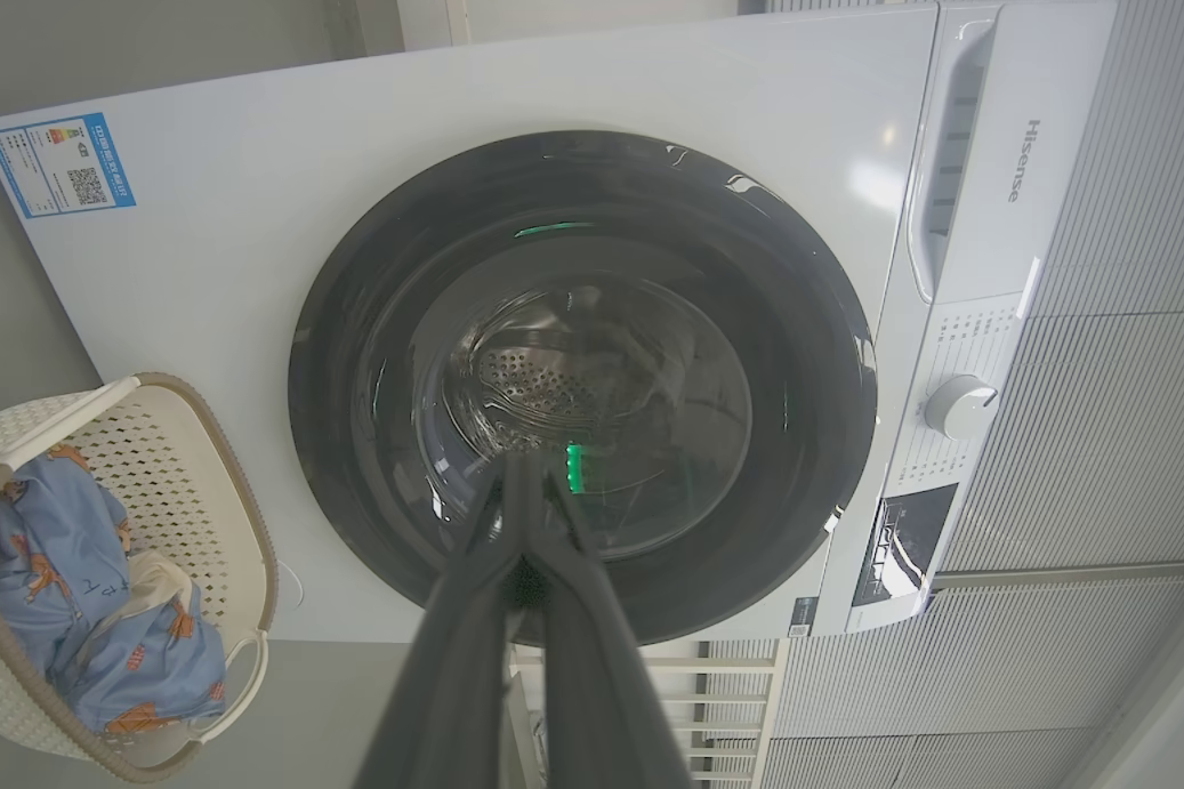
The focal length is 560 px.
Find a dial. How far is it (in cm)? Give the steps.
Location: (960, 405)
Opposite edges: (947, 436), (976, 378)
Apparent size = sqrt((976 - 947)**2 + (436 - 378)**2) = 65 px
Physical size ~ 5.4 cm
Depth = focal length * physical size / apparent size = 560 * 5.4 / 65 = 46.5 cm
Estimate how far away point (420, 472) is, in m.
0.533
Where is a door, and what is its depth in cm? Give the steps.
Location: (356, 311)
Opposite edges: (295, 330), (862, 425)
Apparent size = sqrt((862 - 295)**2 + (425 - 330)**2) = 575 px
Physical size ~ 45.5 cm
Depth = focal length * physical size / apparent size = 560 * 45.5 / 575 = 44.3 cm
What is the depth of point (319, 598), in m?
0.649
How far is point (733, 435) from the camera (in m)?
0.504
